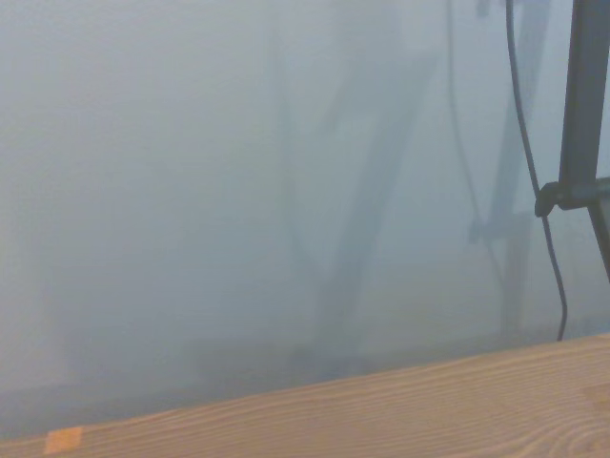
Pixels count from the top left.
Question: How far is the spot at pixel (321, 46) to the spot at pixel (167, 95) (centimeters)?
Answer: 16.1 cm

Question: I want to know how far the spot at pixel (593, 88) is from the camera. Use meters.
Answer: 0.508 m

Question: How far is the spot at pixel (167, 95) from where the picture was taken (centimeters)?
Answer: 57.1 cm

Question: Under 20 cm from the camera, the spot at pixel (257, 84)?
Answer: no

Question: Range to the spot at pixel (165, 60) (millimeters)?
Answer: 558 mm

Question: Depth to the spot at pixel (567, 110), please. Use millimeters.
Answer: 528 mm

